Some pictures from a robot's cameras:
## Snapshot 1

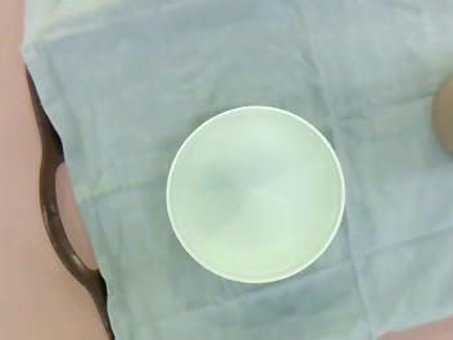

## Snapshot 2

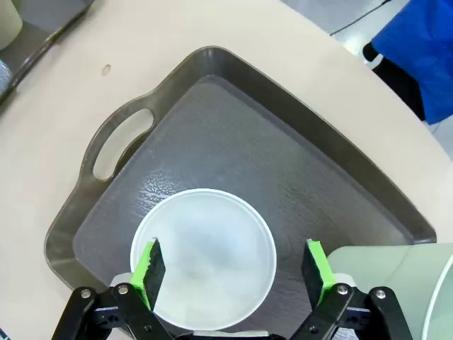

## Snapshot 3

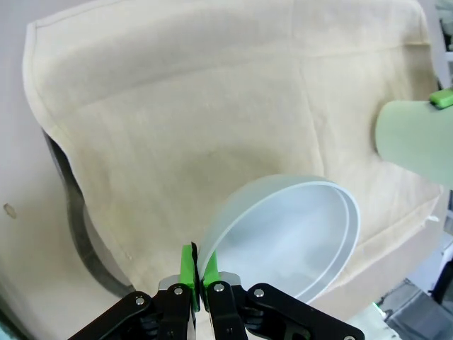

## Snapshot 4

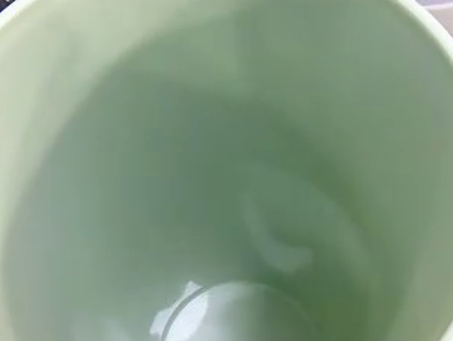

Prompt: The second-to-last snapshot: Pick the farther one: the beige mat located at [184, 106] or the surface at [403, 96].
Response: surface at [403, 96]

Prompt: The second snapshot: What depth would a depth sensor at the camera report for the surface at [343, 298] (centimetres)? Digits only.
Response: 8.3

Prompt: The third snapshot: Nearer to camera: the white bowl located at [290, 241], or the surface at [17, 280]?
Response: white bowl located at [290, 241]

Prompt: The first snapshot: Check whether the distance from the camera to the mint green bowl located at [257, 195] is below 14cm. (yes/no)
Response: No

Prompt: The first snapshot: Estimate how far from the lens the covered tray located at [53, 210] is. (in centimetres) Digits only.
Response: 32.6

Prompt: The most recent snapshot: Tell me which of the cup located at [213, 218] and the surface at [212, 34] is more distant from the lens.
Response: cup located at [213, 218]

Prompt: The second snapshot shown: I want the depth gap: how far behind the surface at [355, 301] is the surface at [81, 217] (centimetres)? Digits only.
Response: 13.9

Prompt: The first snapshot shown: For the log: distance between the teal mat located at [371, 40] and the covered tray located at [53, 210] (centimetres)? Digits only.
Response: 26.5

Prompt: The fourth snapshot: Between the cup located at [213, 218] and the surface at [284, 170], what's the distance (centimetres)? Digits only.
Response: 3.0

